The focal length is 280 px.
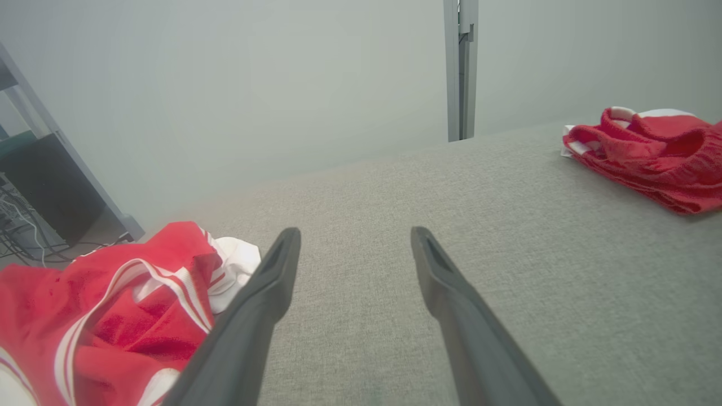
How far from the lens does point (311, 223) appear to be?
297 millimetres

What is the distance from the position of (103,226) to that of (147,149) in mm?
974

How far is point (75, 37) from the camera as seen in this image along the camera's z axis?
52.3 cm

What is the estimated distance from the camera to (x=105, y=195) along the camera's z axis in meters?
0.735

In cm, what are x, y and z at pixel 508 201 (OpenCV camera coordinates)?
(13.5, -1.5, 25.6)

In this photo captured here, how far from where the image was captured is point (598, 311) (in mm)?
161

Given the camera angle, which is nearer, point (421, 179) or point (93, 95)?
point (421, 179)

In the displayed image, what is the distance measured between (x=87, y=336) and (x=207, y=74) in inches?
23.20

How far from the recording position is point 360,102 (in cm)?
64.3

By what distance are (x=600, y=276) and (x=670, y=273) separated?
43 mm

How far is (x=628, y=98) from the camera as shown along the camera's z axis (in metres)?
0.658

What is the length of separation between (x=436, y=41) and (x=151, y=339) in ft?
2.234

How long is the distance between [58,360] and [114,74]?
2.208 ft

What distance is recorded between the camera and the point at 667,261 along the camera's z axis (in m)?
0.175

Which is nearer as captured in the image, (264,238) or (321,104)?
(264,238)

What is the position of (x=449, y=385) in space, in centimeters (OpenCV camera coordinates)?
(4.7, 9.1, 14.8)

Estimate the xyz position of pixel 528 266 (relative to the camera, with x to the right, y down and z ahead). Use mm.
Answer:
(118, 35, 194)

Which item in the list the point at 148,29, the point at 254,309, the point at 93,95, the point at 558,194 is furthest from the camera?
the point at 93,95

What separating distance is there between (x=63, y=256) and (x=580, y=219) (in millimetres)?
1669

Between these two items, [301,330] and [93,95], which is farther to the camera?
[93,95]

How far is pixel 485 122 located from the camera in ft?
2.274

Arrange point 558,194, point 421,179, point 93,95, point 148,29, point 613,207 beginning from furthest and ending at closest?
point 93,95 → point 148,29 → point 421,179 → point 558,194 → point 613,207

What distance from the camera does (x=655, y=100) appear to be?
0.661 metres
